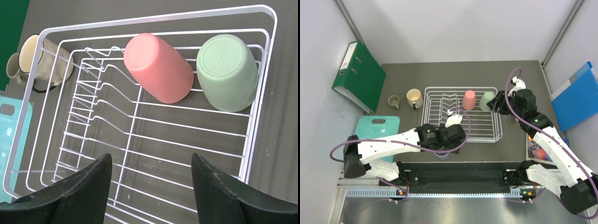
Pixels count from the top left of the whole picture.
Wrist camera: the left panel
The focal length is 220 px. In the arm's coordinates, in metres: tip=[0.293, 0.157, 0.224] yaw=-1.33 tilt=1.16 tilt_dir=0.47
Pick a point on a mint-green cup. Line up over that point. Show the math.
Mint-green cup: pixel (227, 71)
Going straight down, the gripper lands at: (216, 169)
Error right in the image ~ 0.042 m
Error up in the image ~ 0.093 m
Image right, in the arm's axes = (cos(yaw), sin(yaw)) = (cos(-1.33), sin(-1.33)) = (0.238, -0.971)
Image up, in the arm's axes = (-sin(yaw), cos(yaw)) = (0.971, 0.238)
Move = error right * image right + error up * image up = 0.042 * (0.238, -0.971) + 0.093 * (0.971, 0.238) = (0.100, -0.019) m
New position = tip + move = (0.293, 0.157) + (0.100, -0.019) = (0.393, 0.138) m
Distance to move = sqrt(0.100**2 + (-0.019)**2) = 0.102 m
Lined up before moving (within 0.02 m)? 0.102 >= 0.02, so no
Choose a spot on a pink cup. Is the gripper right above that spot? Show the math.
Pink cup: pixel (158, 67)
Going straight down, the gripper lands at: (216, 169)
Error right in the image ~ -0.041 m
Error up in the image ~ 0.122 m
Image right, in the arm's axes = (cos(yaw), sin(yaw)) = (cos(-1.33), sin(-1.33)) = (0.238, -0.971)
Image up, in the arm's axes = (-sin(yaw), cos(yaw)) = (0.971, 0.238)
Move = error right * image right + error up * image up = -0.041 * (0.238, -0.971) + 0.122 * (0.971, 0.238) = (0.109, 0.069) m
New position = tip + move = (0.293, 0.157) + (0.109, 0.069) = (0.402, 0.226) m
Distance to move = sqrt(0.109**2 + 0.069**2) = 0.129 m
Lined up (within 0.02 m)? 0.129 >= 0.02, so no
